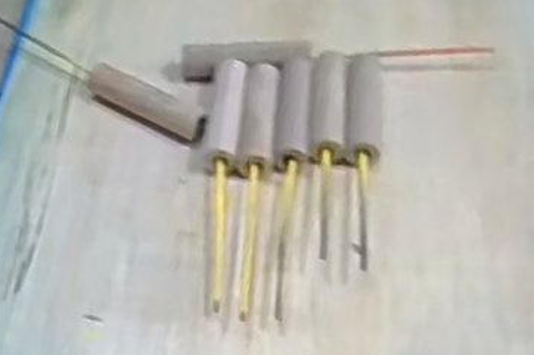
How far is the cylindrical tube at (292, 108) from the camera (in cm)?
52.9
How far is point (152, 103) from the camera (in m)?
0.541
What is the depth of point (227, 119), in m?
0.524
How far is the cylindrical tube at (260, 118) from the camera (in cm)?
52.8
